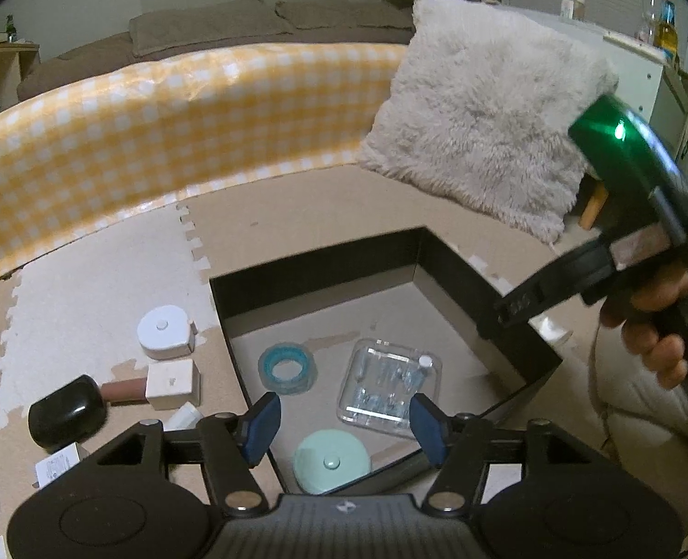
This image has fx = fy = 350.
Tell me: the surface at <263, 248> or the surface at <81, 413>, which is nearer the camera? Answer in JSON.
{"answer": "surface at <81, 413>"}

Say which is nearer to the lens: the surface at <631, 334> or the surface at <62, 223>. Answer in JSON.
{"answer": "surface at <631, 334>"}

Depth of the surface at <607, 424> from the viewer? (in m) Roughly is fine. Answer in JSON.
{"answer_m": 0.22}

Say which is nearer to the lens: the surface at <125, 341> or the surface at <451, 55>. Answer in JSON.
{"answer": "surface at <125, 341>"}

